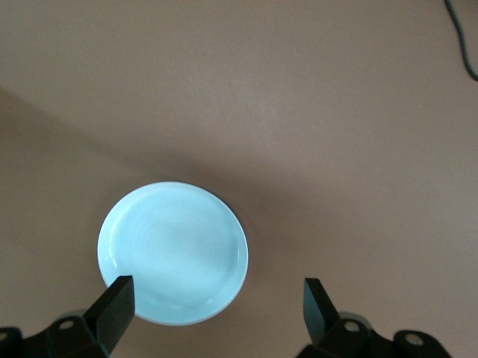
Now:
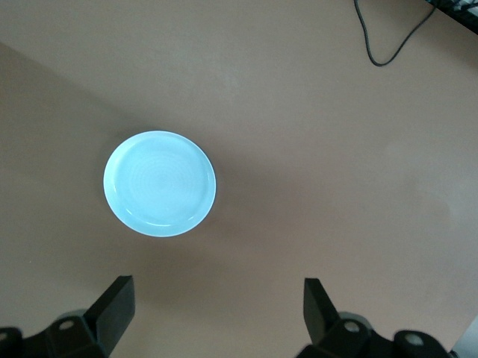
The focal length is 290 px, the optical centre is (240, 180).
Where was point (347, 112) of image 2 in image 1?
[434, 149]
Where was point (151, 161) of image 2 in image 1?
[161, 221]
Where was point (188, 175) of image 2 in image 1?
[210, 240]
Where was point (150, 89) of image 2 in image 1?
[159, 127]
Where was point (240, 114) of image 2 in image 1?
[281, 156]
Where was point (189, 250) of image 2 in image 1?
[212, 340]
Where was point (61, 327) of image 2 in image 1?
on the gripper
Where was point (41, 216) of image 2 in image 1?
[21, 293]
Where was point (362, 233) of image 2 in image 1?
[462, 320]
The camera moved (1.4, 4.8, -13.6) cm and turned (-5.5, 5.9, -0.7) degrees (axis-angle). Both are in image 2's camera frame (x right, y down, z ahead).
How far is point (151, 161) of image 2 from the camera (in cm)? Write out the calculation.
Match in image 1: (161, 221)
Lens distortion: small
Corrected for the turn = (161, 221) rotated by (5.5, -5.9, 0.7) degrees = (128, 193)
Disparity in y = 193 - 161 = 32 px
Pixels from centre = 193 - 180 = 13 px
Depth = (focal length * move down - pixels from centre * move ahead) / disparity = (290 * 4.8 - 13 * (-13.6)) / 32 = (1392 - (-176.8)) / 32 = 1568.8 / 32 = 49.0 cm
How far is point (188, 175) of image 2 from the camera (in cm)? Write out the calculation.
Match in image 1: (210, 240)
Lens distortion: small
Corrected for the turn = (210, 240) rotated by (5.5, -5.9, 0.7) degrees = (179, 212)
Disparity in y = 212 - 175 = 37 px
Pixels from centre = 212 - 180 = 32 px
Depth = (focal length * move down - pixels from centre * move ahead) / disparity = (290 * 4.8 - 32 * (-13.6)) / 37 = (1392 - (-435.2)) / 37 = 1827.2 / 37 = 49.4 cm
